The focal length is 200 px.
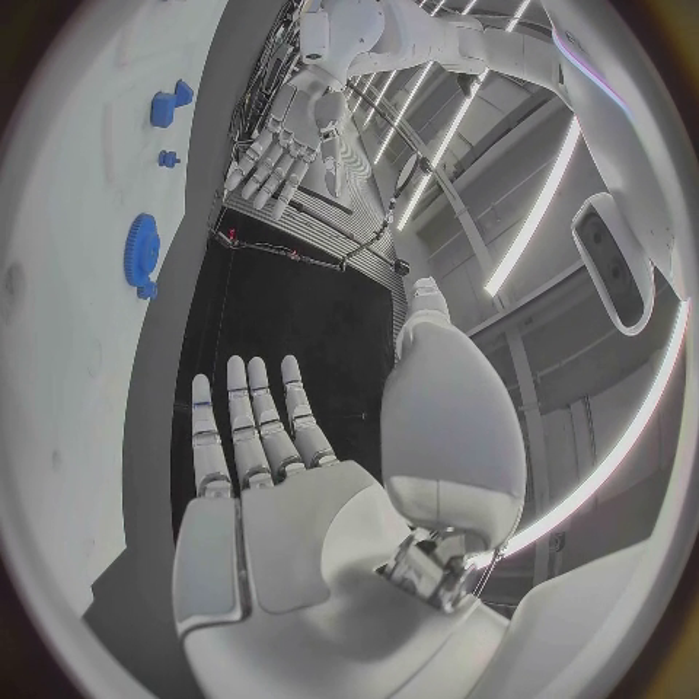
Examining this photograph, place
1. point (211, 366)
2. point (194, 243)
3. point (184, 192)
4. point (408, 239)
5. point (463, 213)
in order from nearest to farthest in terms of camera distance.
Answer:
1. point (184, 192)
2. point (194, 243)
3. point (211, 366)
4. point (463, 213)
5. point (408, 239)

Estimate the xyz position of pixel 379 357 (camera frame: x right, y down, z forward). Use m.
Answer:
(0.278, 0.049, 1.479)

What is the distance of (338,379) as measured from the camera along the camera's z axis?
121.4cm

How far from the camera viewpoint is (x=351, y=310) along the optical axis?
1.34 meters

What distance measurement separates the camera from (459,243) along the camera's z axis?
7.447 ft

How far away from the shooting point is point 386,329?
1.57 meters

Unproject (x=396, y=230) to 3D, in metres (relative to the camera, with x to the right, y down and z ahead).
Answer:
(0.737, -1.300, 2.435)

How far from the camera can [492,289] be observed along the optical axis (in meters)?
1.30

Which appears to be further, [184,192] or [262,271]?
[262,271]

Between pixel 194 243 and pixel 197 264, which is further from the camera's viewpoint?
pixel 197 264

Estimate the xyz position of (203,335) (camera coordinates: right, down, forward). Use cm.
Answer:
(-64.1, -5.1, 76.8)

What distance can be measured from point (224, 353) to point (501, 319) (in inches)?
87.56

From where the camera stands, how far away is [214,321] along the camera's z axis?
807mm

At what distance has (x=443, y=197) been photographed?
2390 mm

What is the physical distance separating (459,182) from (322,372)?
2.89 metres

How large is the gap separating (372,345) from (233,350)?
941 mm

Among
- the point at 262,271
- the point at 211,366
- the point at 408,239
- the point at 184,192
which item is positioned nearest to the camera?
the point at 184,192

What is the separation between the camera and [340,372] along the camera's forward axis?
1229mm

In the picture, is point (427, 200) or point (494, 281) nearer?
point (494, 281)

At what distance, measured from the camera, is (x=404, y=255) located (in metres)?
2.38

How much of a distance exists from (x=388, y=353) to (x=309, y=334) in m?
0.70

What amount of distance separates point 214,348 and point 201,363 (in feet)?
0.27

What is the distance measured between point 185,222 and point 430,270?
118.35 inches
